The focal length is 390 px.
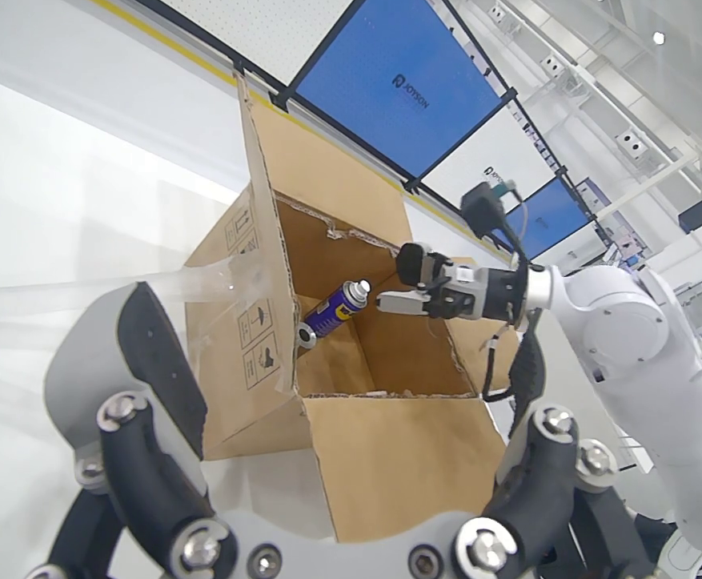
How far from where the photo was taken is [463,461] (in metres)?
0.392

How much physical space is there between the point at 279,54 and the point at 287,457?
8.403 ft

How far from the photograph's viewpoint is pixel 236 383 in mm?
327

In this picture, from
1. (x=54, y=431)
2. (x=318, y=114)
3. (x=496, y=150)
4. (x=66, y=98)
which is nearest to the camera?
(x=54, y=431)

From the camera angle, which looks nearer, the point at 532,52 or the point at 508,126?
the point at 508,126

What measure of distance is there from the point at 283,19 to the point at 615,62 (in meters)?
5.728

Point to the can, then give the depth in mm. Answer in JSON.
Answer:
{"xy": [338, 308], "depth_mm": 528}

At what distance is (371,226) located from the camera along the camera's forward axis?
0.548 m

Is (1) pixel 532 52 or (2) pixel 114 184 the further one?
(1) pixel 532 52

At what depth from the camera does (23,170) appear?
1.309ft

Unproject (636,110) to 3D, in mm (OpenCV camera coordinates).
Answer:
(4150, -2599, 5456)

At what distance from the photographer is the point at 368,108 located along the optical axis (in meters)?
2.832

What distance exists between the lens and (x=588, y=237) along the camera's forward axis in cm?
485.2

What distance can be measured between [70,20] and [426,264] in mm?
2076

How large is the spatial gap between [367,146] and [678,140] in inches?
193.67

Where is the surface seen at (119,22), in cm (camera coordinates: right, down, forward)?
(-114.8, -132.2, 180.6)

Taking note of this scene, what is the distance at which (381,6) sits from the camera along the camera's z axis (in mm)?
2296

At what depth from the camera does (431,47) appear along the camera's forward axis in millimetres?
2588
